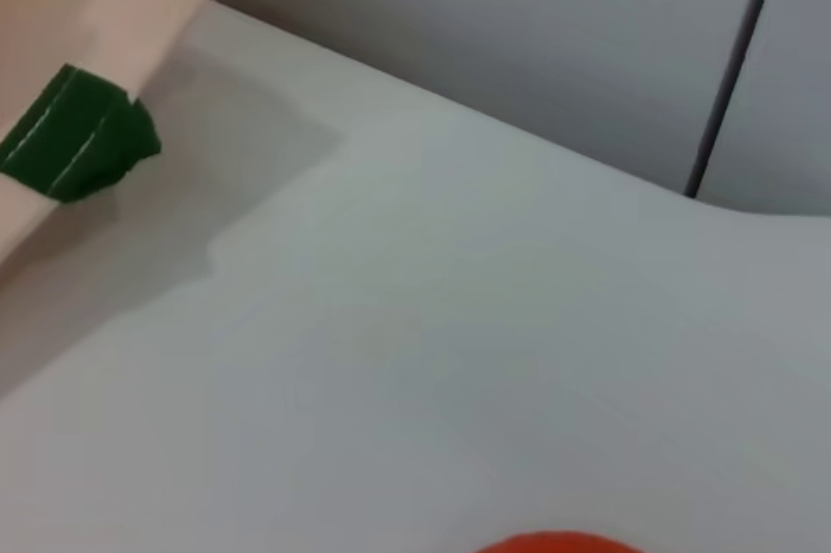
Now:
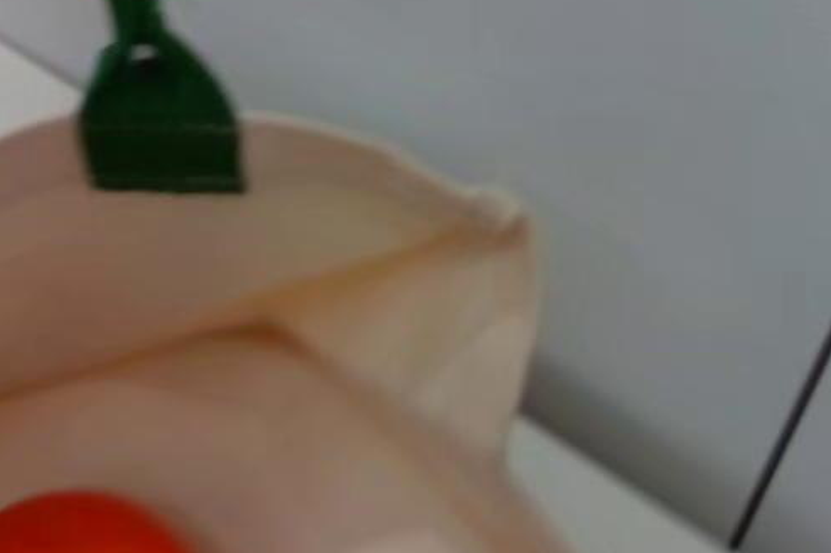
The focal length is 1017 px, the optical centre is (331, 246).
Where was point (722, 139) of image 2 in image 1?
out of view
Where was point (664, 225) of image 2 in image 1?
out of view
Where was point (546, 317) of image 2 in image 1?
out of view
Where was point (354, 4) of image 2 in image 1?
out of view
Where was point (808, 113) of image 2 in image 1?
out of view
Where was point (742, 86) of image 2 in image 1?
out of view
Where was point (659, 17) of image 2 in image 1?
out of view
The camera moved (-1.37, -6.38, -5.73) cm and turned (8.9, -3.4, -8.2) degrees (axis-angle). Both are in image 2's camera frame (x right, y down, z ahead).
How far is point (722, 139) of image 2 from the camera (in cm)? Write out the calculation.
In image 1: out of view, so can't triangulate
Estimated depth ≈ 34.5 cm
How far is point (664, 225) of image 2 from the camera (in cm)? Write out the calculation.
In image 1: out of view, so can't triangulate
Estimated depth ≈ 37.4 cm
